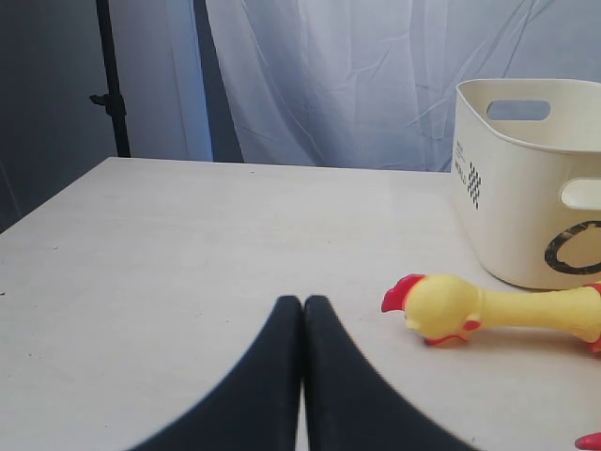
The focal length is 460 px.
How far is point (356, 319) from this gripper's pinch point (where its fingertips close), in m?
0.300

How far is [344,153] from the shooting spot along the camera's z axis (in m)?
0.902

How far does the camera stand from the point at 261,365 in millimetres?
83

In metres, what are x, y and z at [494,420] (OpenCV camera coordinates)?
(0.133, 0.148, 0.319)

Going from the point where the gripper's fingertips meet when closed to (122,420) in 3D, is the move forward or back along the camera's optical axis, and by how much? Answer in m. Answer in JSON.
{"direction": "forward", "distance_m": 0.204}

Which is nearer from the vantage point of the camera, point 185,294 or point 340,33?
point 185,294

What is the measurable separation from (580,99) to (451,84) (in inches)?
9.68

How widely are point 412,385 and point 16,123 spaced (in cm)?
112.5

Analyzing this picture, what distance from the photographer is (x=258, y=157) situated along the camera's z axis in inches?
41.05

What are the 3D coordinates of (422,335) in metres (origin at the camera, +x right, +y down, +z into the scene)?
(0.097, 0.105, 0.369)

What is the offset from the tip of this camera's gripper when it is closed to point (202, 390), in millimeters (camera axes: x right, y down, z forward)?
(-73, 105, 224)

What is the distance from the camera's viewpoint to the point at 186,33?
97.2cm

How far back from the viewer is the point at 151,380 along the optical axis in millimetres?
354

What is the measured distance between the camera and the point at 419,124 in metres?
0.823

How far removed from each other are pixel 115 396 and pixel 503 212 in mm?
353

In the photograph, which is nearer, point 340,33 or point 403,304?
point 403,304

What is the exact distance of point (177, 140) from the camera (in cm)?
116.5

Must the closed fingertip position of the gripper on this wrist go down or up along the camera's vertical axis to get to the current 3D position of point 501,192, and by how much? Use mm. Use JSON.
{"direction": "up", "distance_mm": 43}

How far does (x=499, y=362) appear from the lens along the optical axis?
363 millimetres

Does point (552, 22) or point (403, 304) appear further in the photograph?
point (552, 22)

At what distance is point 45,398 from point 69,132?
34.23 inches

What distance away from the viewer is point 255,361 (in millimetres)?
84

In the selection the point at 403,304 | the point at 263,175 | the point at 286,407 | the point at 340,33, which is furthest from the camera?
the point at 340,33

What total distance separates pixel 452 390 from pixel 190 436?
0.325 meters

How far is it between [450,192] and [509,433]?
36.2 cm

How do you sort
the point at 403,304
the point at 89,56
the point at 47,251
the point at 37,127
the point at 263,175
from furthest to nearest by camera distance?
the point at 37,127, the point at 89,56, the point at 263,175, the point at 47,251, the point at 403,304

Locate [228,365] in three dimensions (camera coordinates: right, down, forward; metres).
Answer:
(-0.056, 0.126, 0.365)
